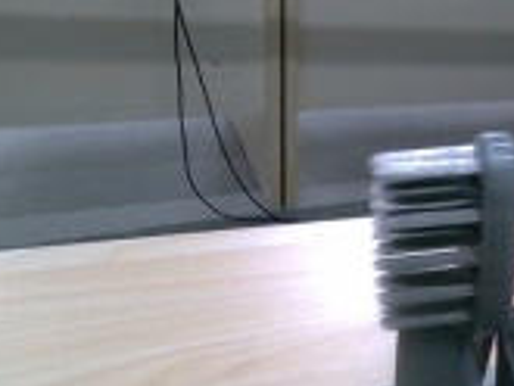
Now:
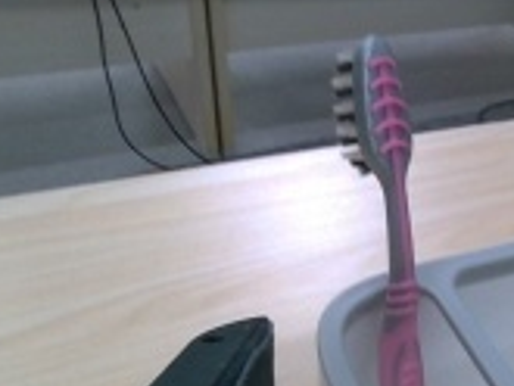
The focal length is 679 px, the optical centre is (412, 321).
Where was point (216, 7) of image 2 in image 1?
[291, 68]
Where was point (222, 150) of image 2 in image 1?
[284, 203]
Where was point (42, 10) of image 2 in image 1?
[128, 63]
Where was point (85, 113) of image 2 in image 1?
[159, 159]
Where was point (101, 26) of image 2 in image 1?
[181, 80]
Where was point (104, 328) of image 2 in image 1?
out of view
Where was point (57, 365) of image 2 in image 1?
out of view
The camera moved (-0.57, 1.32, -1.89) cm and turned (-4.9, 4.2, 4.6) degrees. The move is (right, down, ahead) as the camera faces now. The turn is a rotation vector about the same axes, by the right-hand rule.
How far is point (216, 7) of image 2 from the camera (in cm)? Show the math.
Match in image 1: (291, 68)
Lens distortion: small
With the camera's turn undone = (291, 68) rotated by (4.9, -4.2, -4.6) degrees = (210, 8)
Disparity in x = 210 − 216 = -6 px, too small to triangulate
Estimated depth ≈ 133.3 cm
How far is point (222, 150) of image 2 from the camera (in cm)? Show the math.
Match in image 1: (284, 203)
Lens distortion: small
With the camera's turn undone = (284, 203) rotated by (4.9, -4.2, -4.6) degrees = (217, 153)
Disparity in x = 217 − 222 = -5 px, too small to triangulate
Estimated depth ≈ 154.5 cm
